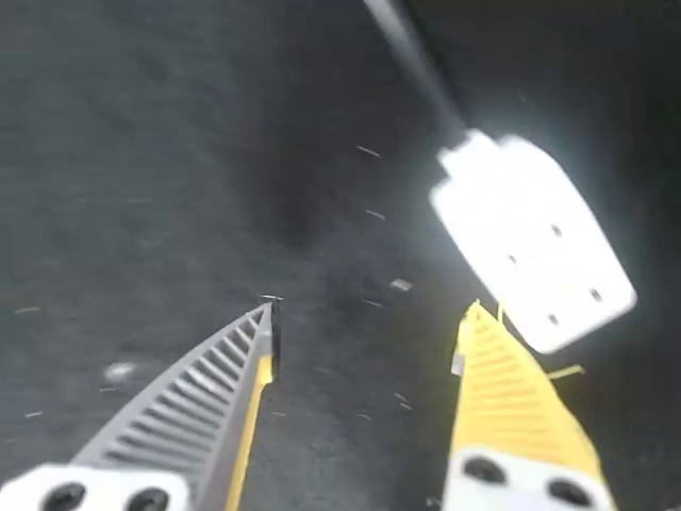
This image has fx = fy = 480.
**Which of the spot at pixel (496, 318) and the spot at pixel (370, 139) is at the front, depth-wise?**
The spot at pixel (370, 139).

**Let me know the depth of the spot at pixel (338, 143). Roughly is fine.**
Around 13 cm.

**The spot at pixel (338, 143) to the spot at pixel (408, 466), how far? Roughly is fine.**
Around 12 cm.

